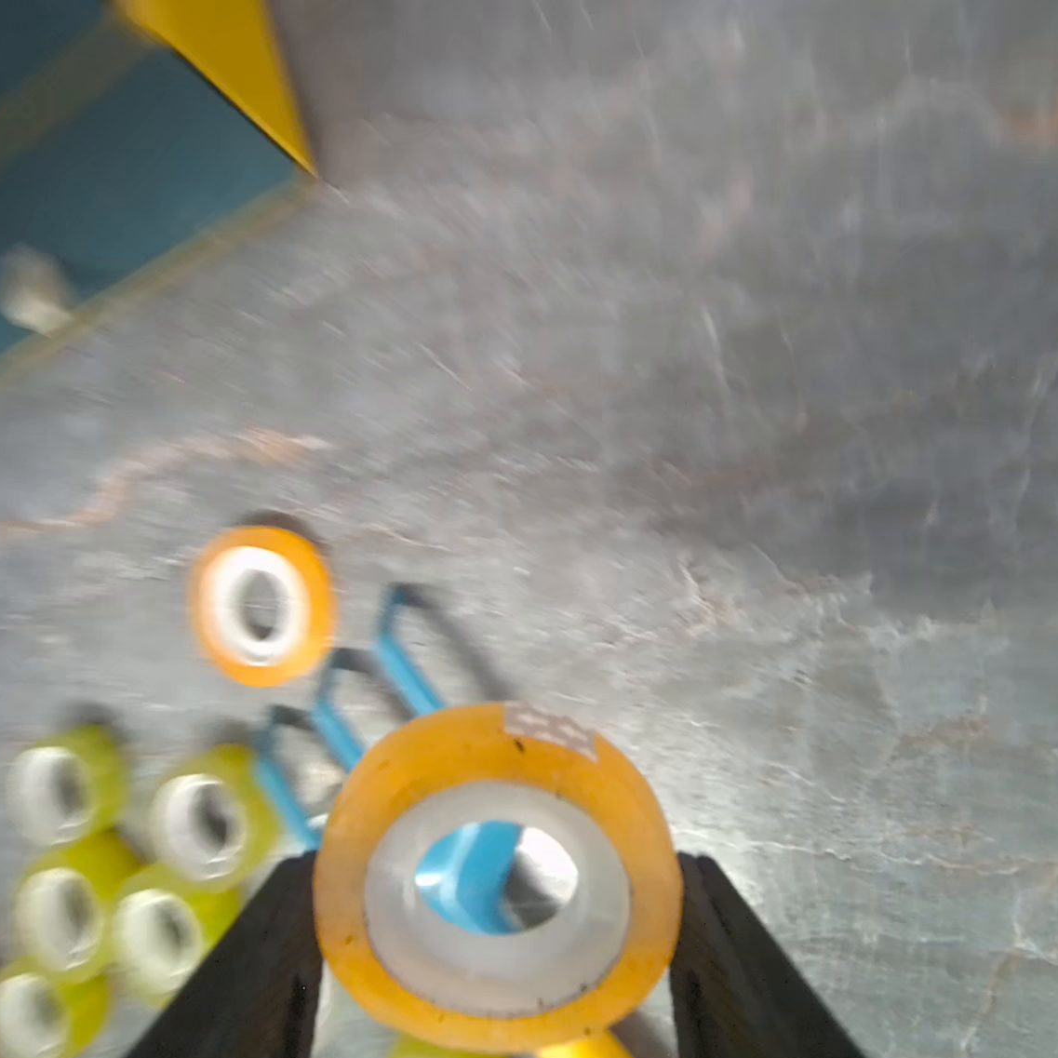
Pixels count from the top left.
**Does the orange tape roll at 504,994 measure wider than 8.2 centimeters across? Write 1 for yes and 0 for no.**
0

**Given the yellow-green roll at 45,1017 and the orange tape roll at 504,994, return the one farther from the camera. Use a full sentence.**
In terms of distance to the camera, between the yellow-green roll at 45,1017 and the orange tape roll at 504,994 the larger belongs to the yellow-green roll.

